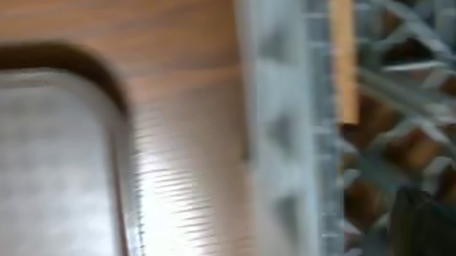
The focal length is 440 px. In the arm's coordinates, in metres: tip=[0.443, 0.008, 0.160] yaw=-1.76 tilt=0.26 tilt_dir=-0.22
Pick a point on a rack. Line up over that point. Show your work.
Rack: pixel (306, 26)
Going straight down, the gripper lands at: (165, 75)
Offset right in the image: about 0.049 m
Offset up in the image: about 0.038 m
Image right, in the arm's axes = (cos(yaw), sin(yaw)) = (cos(-1.76), sin(-1.76)) = (-0.188, -0.982)
Image up, in the arm's axes = (-sin(yaw), cos(yaw)) = (0.982, -0.188)
Move = offset right * image right + offset up * image up = 0.049 * (-0.188, -0.982) + 0.038 * (0.982, -0.188) = (0.028, -0.055) m
Goal = tip + move = (0.443, 0.008) + (0.028, -0.055) = (0.471, -0.047) m
Distance to move = sqrt(0.028^2 + (-0.055)^2) = 0.062 m
Lined up before the move (within 0.02 m)? 0.062 >= 0.02, so no
